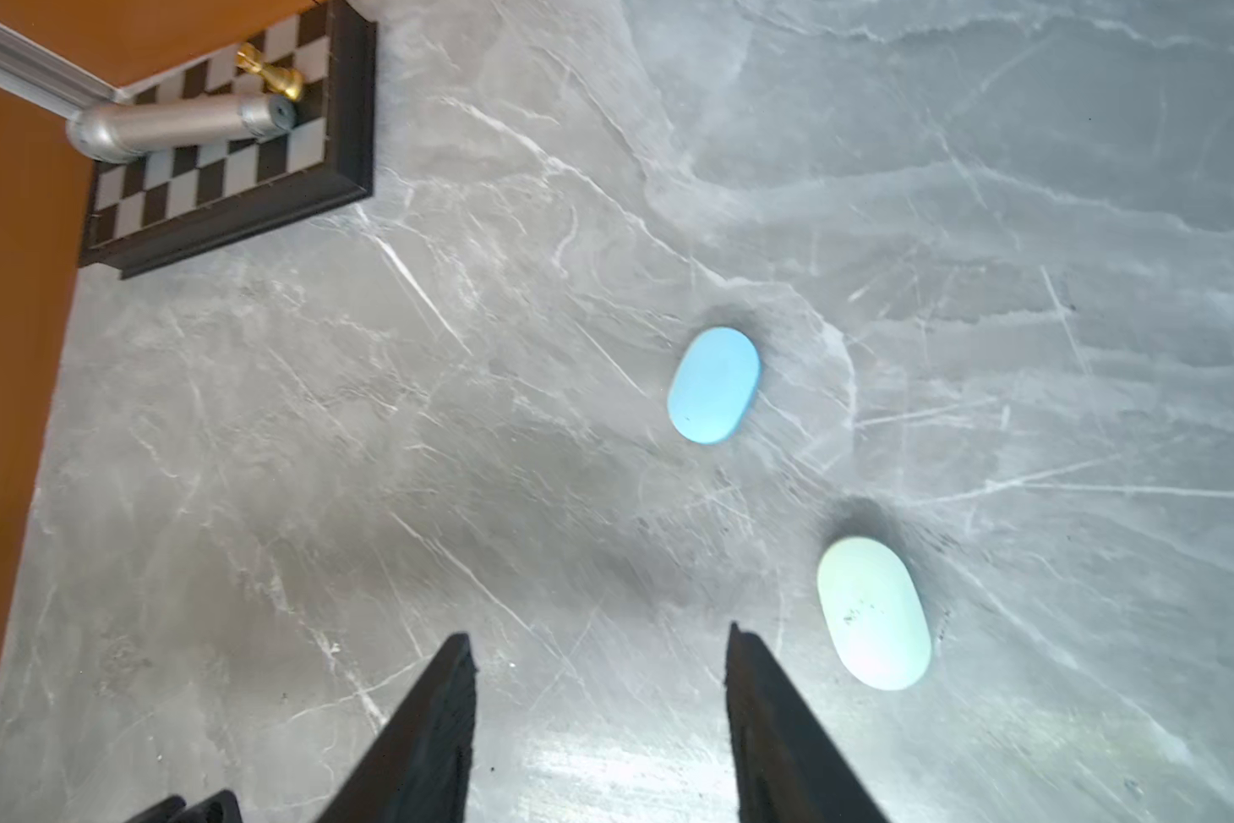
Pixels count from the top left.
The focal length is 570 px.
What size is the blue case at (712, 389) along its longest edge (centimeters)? 5.9cm
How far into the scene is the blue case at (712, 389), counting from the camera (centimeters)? 29.8cm
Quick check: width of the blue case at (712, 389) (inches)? 1.6in
